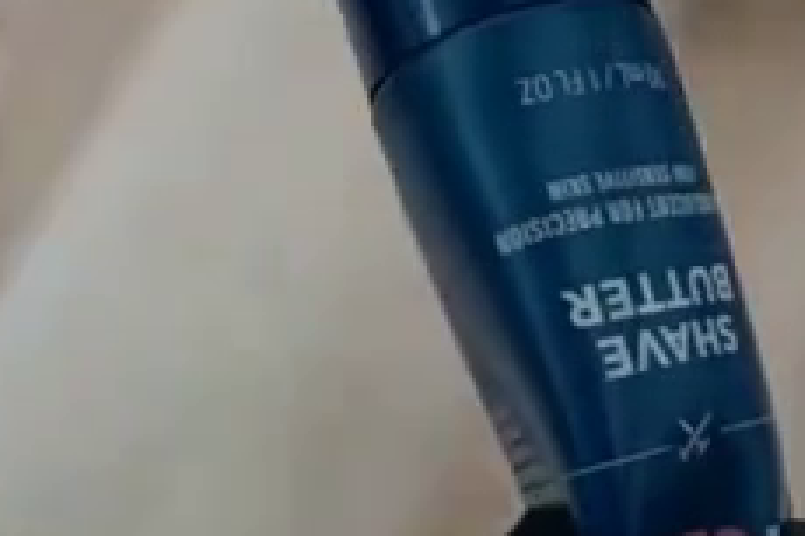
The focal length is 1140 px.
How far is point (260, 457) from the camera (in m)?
0.197
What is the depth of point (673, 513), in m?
0.094
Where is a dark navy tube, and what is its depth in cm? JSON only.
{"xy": [533, 117], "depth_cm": 9.5}
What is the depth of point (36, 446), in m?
0.197
